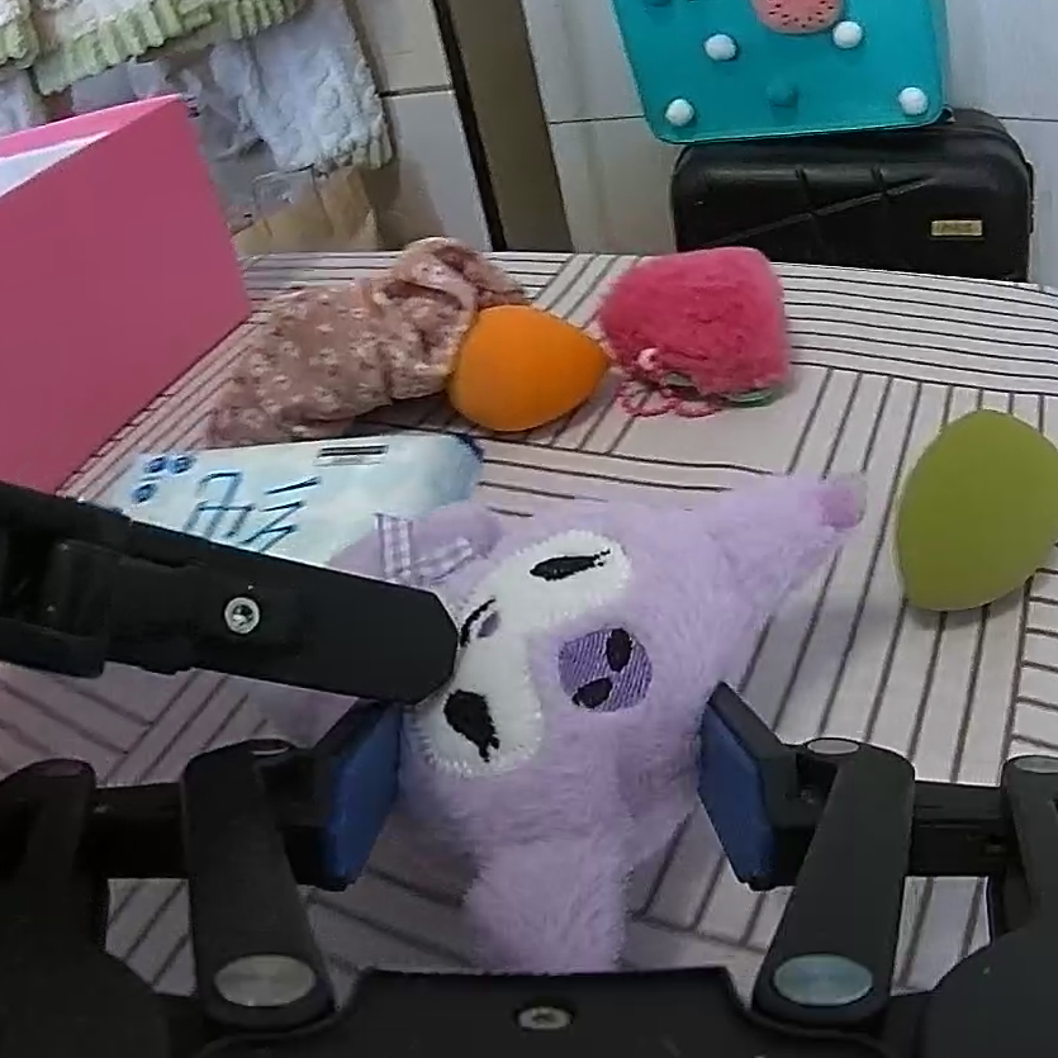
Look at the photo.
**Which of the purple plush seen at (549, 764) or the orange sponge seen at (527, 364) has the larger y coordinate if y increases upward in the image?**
the orange sponge

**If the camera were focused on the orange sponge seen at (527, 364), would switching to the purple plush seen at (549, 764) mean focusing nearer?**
yes

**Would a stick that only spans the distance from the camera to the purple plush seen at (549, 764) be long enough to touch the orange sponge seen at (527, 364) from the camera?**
no

